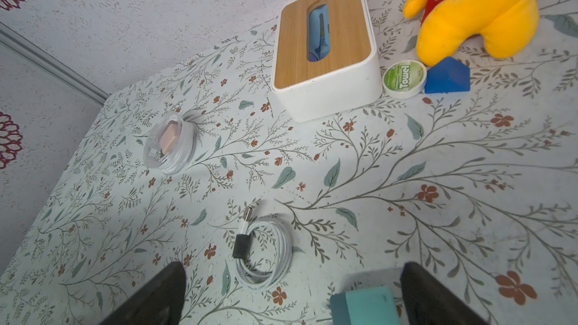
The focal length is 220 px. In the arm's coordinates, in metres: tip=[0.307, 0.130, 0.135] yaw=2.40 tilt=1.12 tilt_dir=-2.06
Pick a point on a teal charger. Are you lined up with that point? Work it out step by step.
Teal charger: at (369, 319)
Where the gripper would land if lowered vertically: (354, 292)
Offset right in the image ≈ 0.007 m
Offset up in the image ≈ -0.015 m
Image right, in the arm's axes = (cos(yaw), sin(yaw)) = (cos(2.40), sin(2.40)) = (-0.737, 0.675)
Image up, in the arm's axes = (-sin(yaw), cos(yaw)) = (-0.675, -0.737)
Move = offset right × image right + offset up × image up = 0.007 × (-0.737, 0.675) + (-0.015) × (-0.675, -0.737) = (0.005, 0.016) m
Target = tip + move = (0.307, 0.130) + (0.005, 0.016) = (0.312, 0.146) m
Distance to move = √(0.005² + 0.016²) = 0.017 m
Lined up (within 0.02 m)? 0.017 < 0.02, so yes
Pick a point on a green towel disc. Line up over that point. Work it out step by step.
Green towel disc: at (405, 77)
Where the gripper would land if lowered vertically: (354, 292)
Offset right in the image ≈ 0.083 m
Offset up in the image ≈ 0.195 m
Image right, in the arm's axes = (cos(yaw), sin(yaw)) = (cos(2.40), sin(2.40)) = (-0.737, 0.675)
Image up, in the arm's axes = (-sin(yaw), cos(yaw)) = (-0.675, -0.737)
Move = offset right × image right + offset up × image up = 0.083 × (-0.737, 0.675) + 0.195 × (-0.675, -0.737) = (-0.193, -0.088) m
Target = tip + move = (0.307, 0.130) + (-0.193, -0.088) = (0.114, 0.042) m
Distance to move = √((-0.193)² + (-0.088)²) = 0.212 m
Lined up before moving (within 0.02 m)? 0.212 ≥ 0.02, so no
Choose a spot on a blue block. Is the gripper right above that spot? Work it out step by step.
Blue block: at (446, 76)
Where the gripper would land if lowered vertically: (354, 292)
Offset right in the image ≈ 0.118 m
Offset up in the image ≈ 0.177 m
Image right, in the arm's axes = (cos(yaw), sin(yaw)) = (cos(2.40), sin(2.40)) = (-0.737, 0.675)
Image up, in the arm's axes = (-sin(yaw), cos(yaw)) = (-0.675, -0.737)
Move = offset right × image right + offset up × image up = 0.118 × (-0.737, 0.675) + 0.177 × (-0.675, -0.737) = (-0.206, -0.051) m
Target = tip + move = (0.307, 0.130) + (-0.206, -0.051) = (0.101, 0.079) m
Distance to move = √((-0.206)² + (-0.051)²) = 0.212 m
Lined up (within 0.02 m)? 0.212 ≥ 0.02, so no
